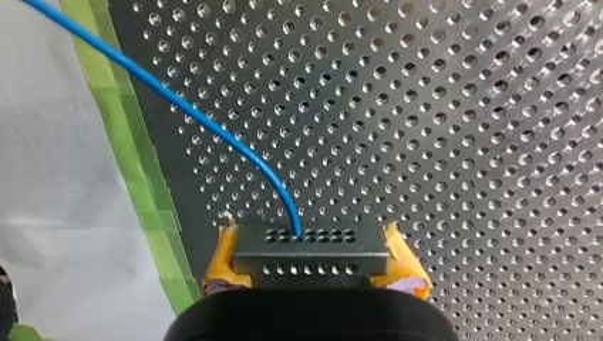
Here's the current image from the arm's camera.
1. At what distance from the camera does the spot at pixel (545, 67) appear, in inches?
The distance from the camera to the spot at pixel (545, 67) is 11.4in.
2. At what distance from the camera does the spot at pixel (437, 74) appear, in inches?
The distance from the camera to the spot at pixel (437, 74) is 11.9in.
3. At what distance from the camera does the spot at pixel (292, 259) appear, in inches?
The distance from the camera to the spot at pixel (292, 259) is 4.7in.
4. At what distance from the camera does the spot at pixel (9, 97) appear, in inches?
The distance from the camera to the spot at pixel (9, 97) is 15.5in.
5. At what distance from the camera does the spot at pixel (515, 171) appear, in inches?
The distance from the camera to the spot at pixel (515, 171) is 13.0in.
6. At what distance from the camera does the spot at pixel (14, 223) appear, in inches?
The distance from the camera to the spot at pixel (14, 223) is 19.9in.
